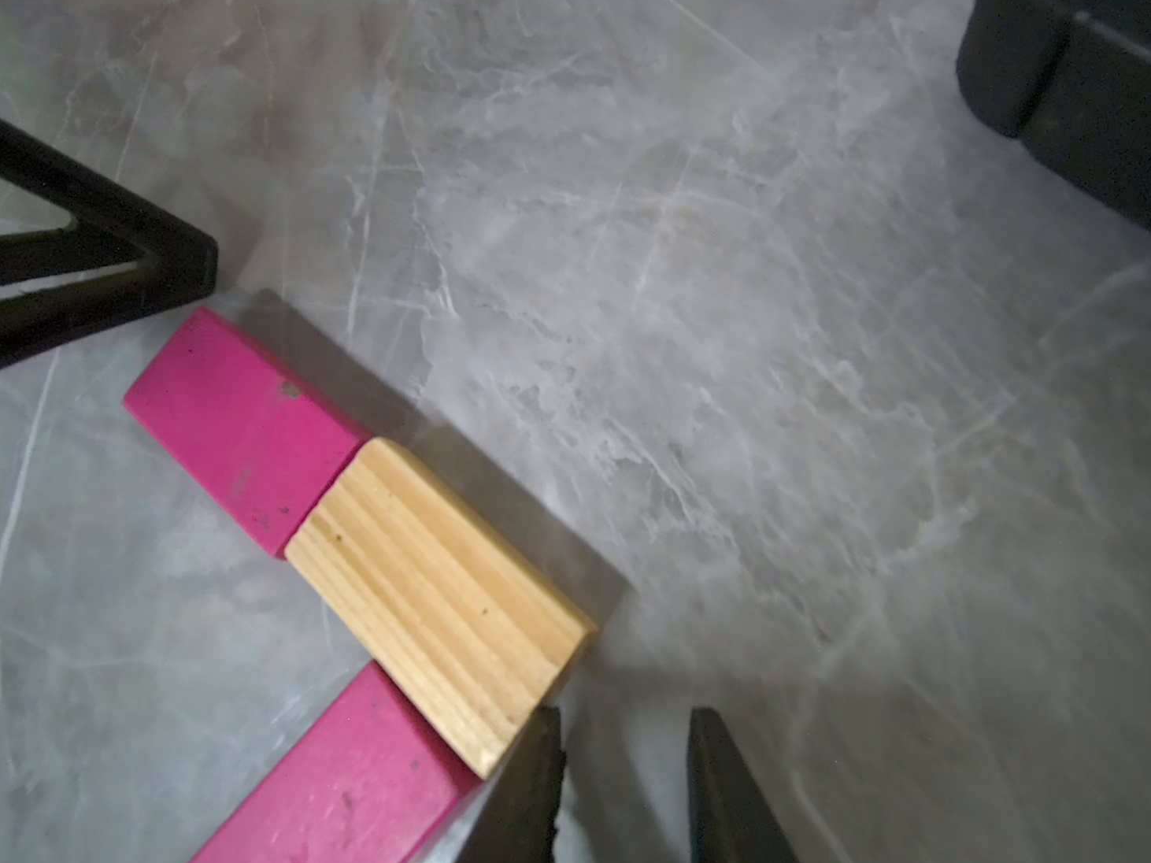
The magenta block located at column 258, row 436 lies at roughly 5in from the camera.
